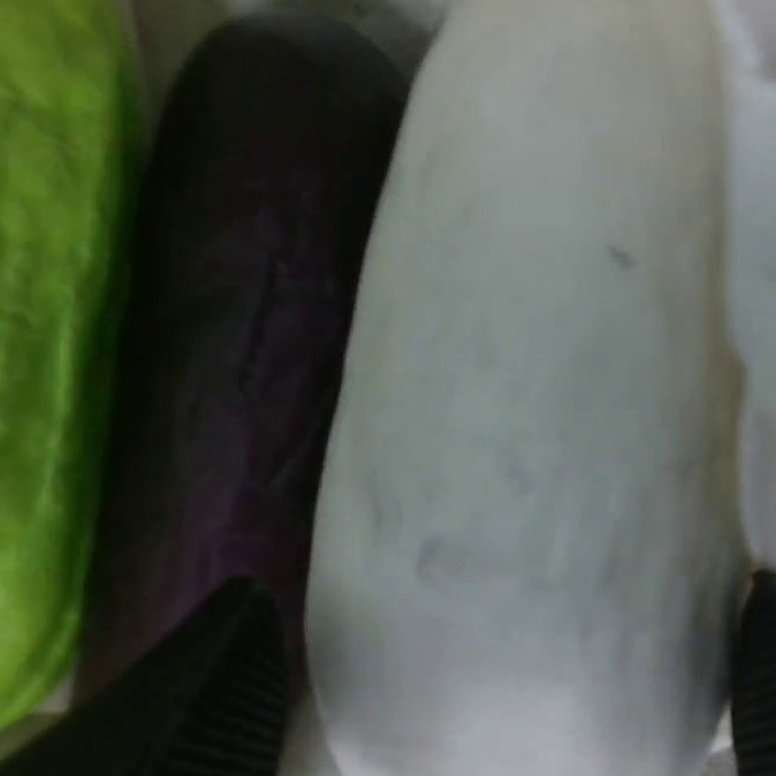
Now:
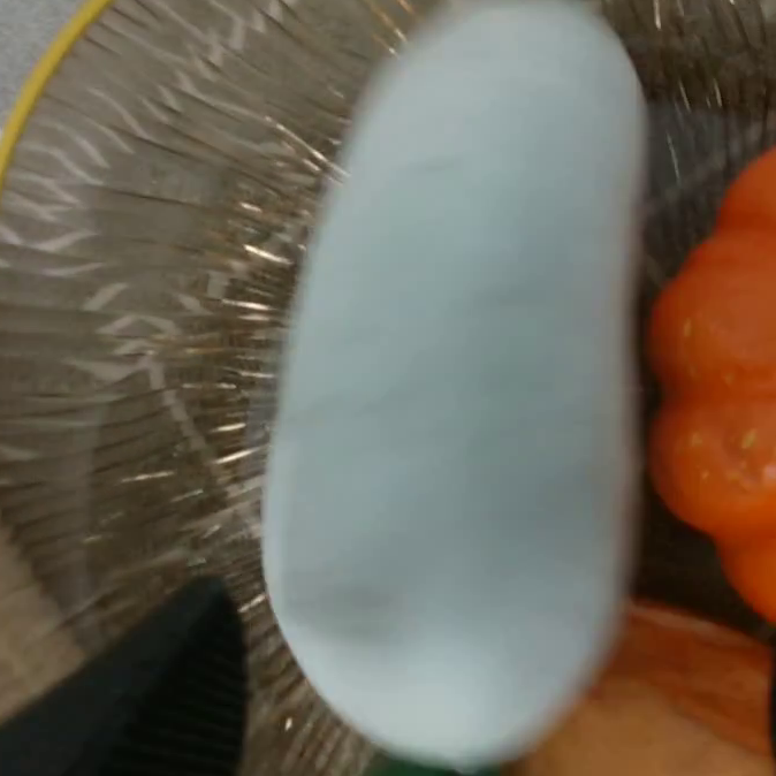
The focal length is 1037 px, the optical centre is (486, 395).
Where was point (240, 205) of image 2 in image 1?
out of view
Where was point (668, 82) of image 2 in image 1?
out of view
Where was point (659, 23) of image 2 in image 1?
out of view
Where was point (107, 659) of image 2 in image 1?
on the gripper
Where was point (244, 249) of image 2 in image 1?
out of view
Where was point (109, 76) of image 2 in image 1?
out of view
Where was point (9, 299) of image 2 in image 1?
out of view
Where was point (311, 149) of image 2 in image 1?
out of view
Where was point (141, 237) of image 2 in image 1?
out of view
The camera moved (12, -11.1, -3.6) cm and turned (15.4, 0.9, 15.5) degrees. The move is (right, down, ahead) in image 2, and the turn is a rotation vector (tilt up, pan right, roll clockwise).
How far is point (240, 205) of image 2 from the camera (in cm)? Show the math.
Same point in image 1: out of view, so can't triangulate
Estimated depth ≈ 21.7 cm
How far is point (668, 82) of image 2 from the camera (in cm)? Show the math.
Same point in image 1: out of view, so can't triangulate
Estimated depth ≈ 21.8 cm
